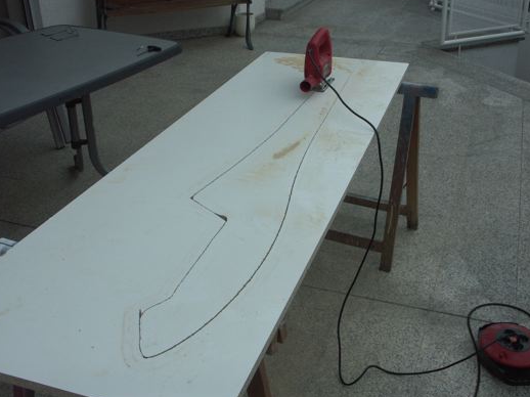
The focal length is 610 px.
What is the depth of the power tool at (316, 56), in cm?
215.8
